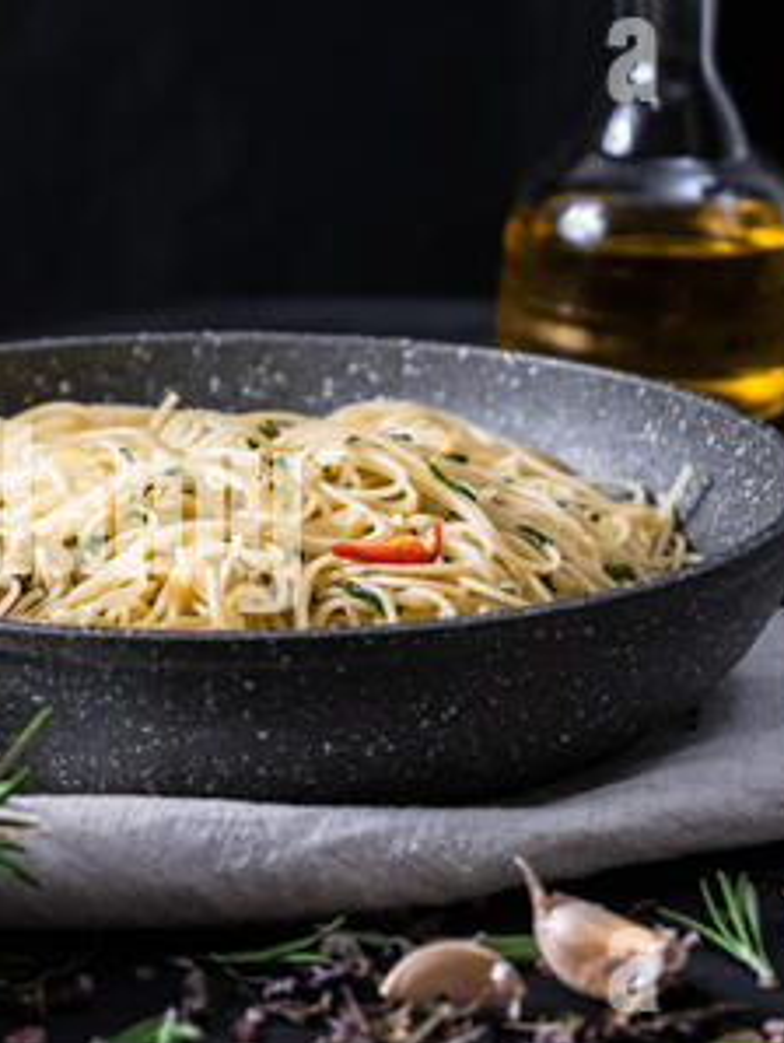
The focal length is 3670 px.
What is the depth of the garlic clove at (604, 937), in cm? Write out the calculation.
Endpoints: (515, 865), (686, 947)
Real size ≈ 3.7 cm
Apparent size = √((686 − 515)² + (947 − 865)²) = 190 px
Depth = focal length × real size / apparent size = 3670 × 3.7 / 190 = 71.5 cm
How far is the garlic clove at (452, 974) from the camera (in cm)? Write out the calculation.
Endpoints: (386, 974), (526, 991)
Real size ≈ 2.7 cm
Apparent size = √((526 − 386)² + (991 − 974)²) = 141 px
Depth = focal length × real size / apparent size = 3670 × 2.7 / 141 = 70.3 cm
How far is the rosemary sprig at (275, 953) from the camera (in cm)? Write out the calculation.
Endpoints: (210, 962), (346, 923)
Real size ≈ 2.8 cm
Apparent size = √((346 − 210)² + (962 − 923)²) = 141 px
Depth = focal length × real size / apparent size = 3670 × 2.8 / 141 = 72.9 cm
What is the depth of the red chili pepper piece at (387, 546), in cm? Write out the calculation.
Endpoints: (331, 553), (442, 533)
Real size ≈ 2.5 cm
Apparent size = √((442 − 331)² + (553 − 533)²) = 113 px
Depth = focal length × real size / apparent size = 3670 × 2.5 / 113 = 81.2 cm
